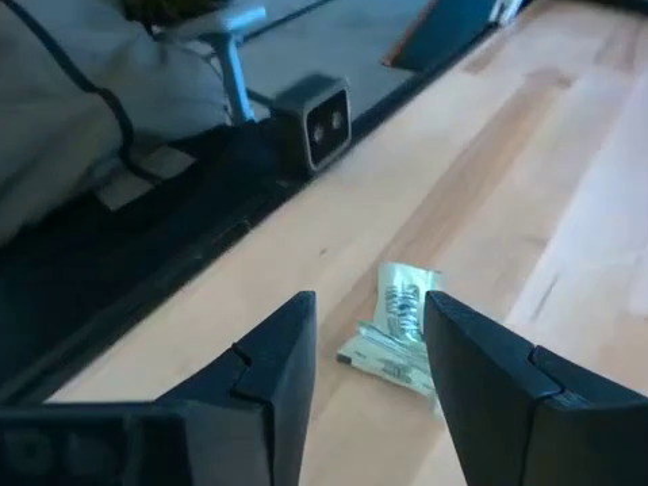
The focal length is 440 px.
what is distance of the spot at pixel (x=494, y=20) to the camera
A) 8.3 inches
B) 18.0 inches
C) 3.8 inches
B
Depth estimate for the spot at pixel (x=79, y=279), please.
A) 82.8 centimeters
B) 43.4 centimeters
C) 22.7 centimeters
B
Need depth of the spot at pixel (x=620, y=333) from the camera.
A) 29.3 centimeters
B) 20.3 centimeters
B
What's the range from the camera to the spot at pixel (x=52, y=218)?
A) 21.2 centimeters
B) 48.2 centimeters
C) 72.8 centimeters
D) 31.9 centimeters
B
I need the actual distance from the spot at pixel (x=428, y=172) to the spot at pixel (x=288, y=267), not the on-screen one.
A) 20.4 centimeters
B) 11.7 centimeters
B
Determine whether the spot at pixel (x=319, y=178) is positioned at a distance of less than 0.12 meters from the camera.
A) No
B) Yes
A
